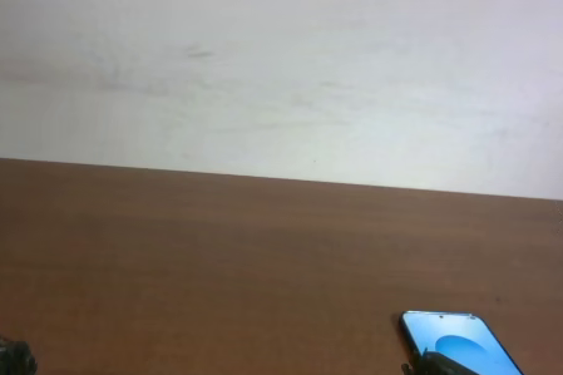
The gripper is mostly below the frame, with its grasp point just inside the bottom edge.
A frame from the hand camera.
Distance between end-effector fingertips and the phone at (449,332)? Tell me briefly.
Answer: About 323 millimetres straight-line.
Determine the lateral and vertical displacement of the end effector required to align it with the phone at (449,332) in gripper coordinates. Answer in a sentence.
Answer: It's 191 millimetres right and 164 millimetres down in the gripper's frame.
